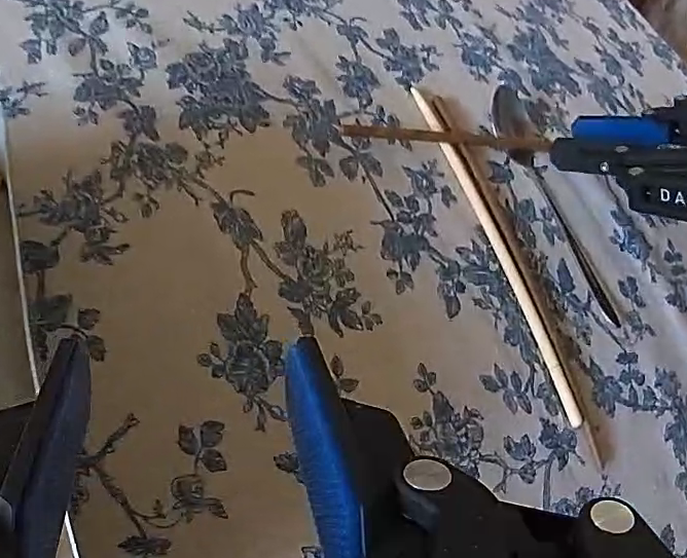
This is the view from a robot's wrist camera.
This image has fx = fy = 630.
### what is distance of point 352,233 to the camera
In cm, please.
27.9 cm

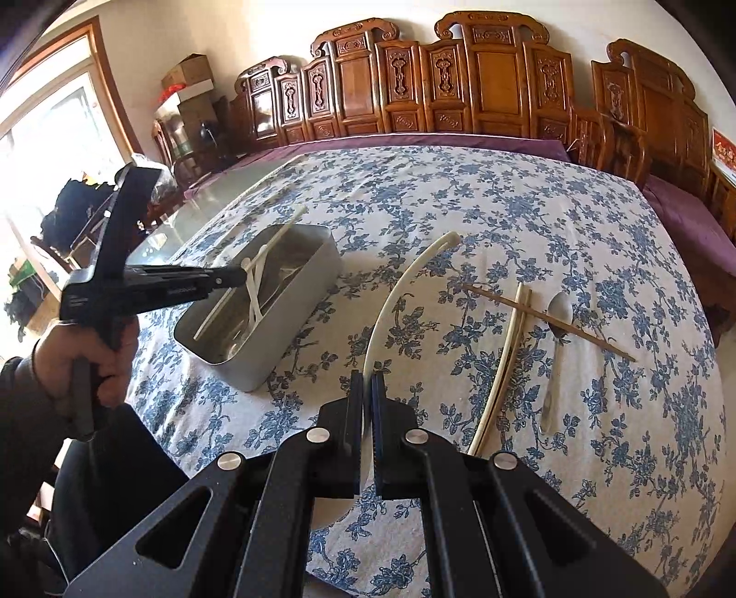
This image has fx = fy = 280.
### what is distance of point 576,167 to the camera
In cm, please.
46.6 cm

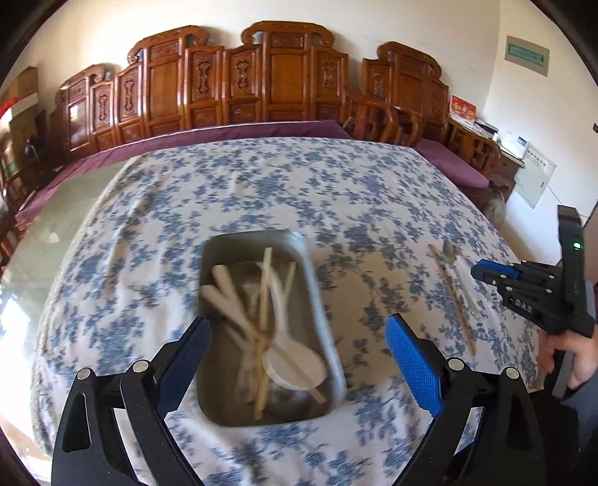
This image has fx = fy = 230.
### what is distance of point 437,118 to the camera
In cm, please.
121.7 cm

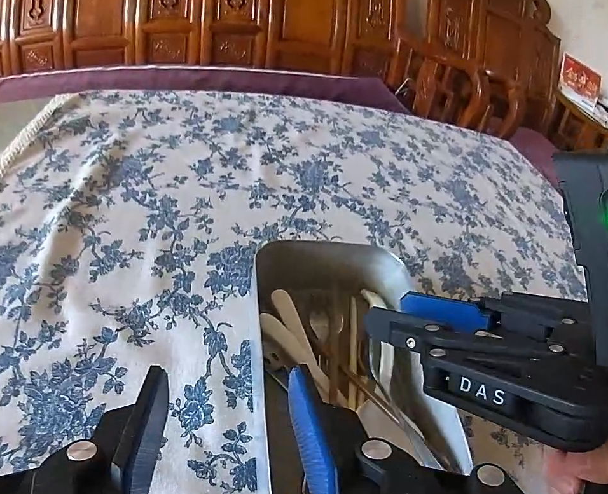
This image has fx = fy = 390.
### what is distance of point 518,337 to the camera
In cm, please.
15.5 cm

